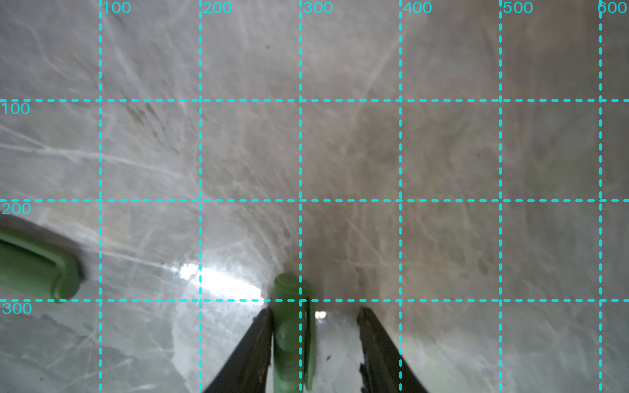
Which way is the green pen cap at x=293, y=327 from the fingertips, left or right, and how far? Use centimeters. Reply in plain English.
About 0.9 centimeters left, I think.
